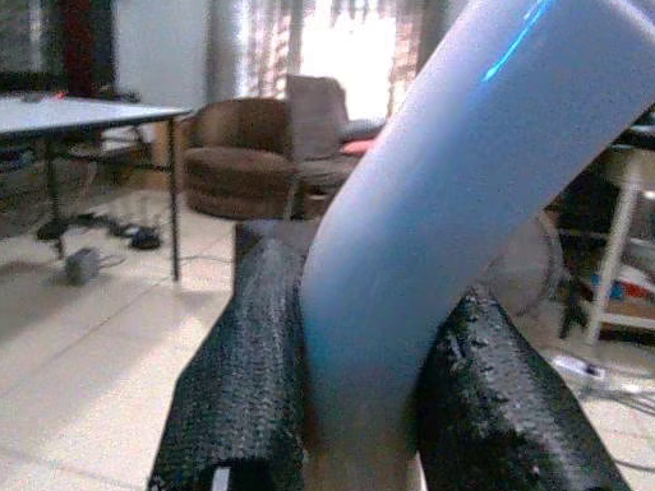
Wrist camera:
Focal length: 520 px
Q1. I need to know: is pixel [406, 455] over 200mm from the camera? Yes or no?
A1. No

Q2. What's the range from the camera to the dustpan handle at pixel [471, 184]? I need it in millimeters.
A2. 64mm

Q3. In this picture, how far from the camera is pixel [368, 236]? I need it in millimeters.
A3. 68mm

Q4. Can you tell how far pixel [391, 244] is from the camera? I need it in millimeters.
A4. 67mm

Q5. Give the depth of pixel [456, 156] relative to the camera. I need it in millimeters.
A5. 64mm

